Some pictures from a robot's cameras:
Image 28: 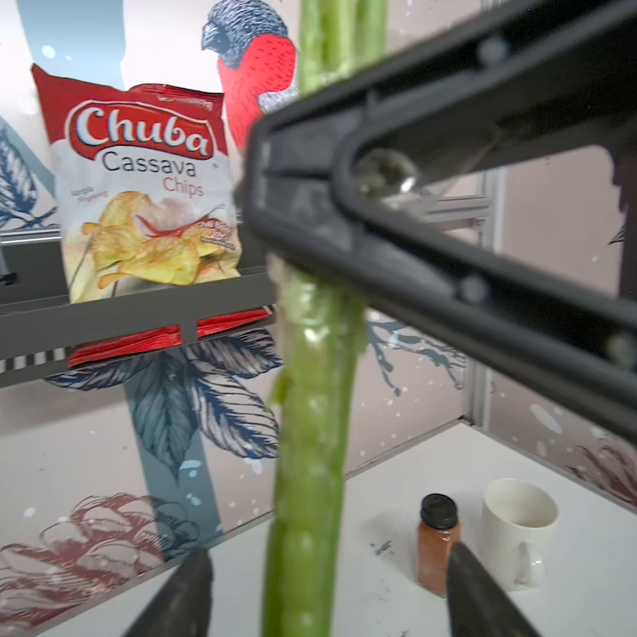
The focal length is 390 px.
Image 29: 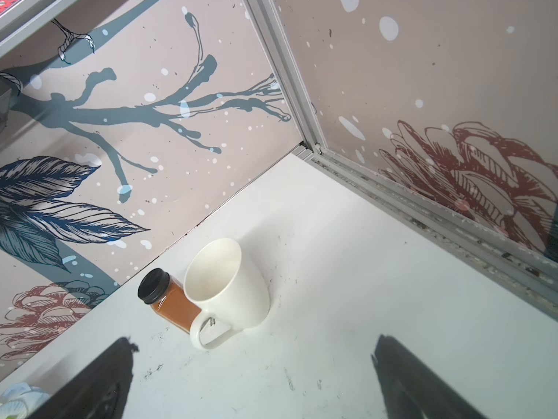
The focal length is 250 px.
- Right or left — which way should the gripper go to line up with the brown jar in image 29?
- left
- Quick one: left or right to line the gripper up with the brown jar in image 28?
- right
